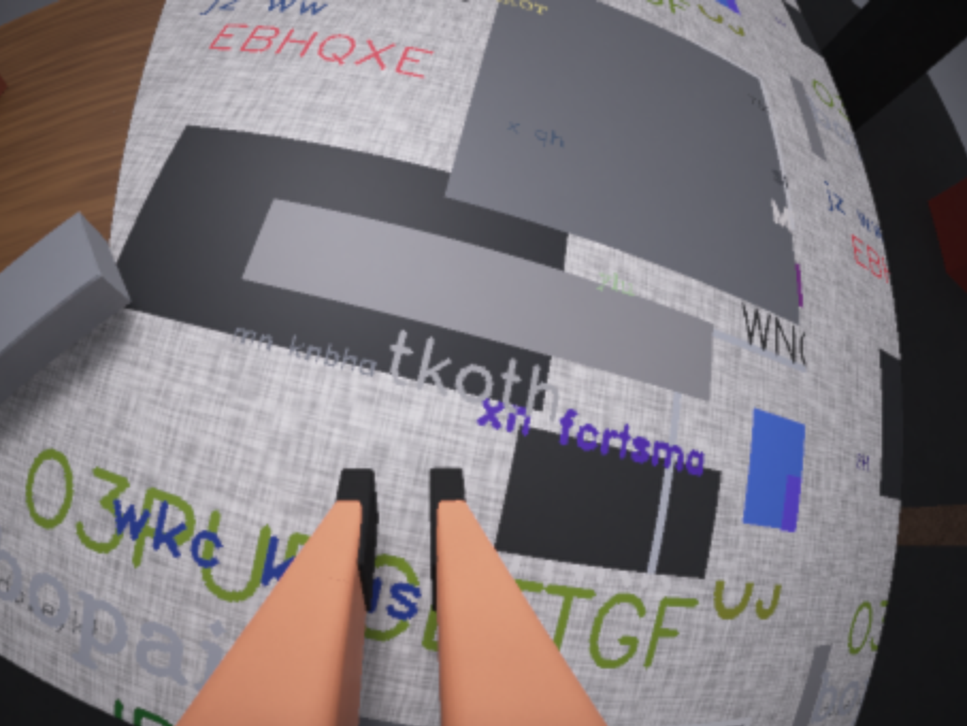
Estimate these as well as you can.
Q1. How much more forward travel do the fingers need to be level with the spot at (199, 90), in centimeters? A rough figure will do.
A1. 13 cm

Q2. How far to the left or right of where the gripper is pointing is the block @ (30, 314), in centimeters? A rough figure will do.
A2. 13 cm left

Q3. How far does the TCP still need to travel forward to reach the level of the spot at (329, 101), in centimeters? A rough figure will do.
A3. 13 cm

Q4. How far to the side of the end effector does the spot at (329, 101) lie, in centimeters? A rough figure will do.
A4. 4 cm left

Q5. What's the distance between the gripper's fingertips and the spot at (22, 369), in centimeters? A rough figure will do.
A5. 15 cm

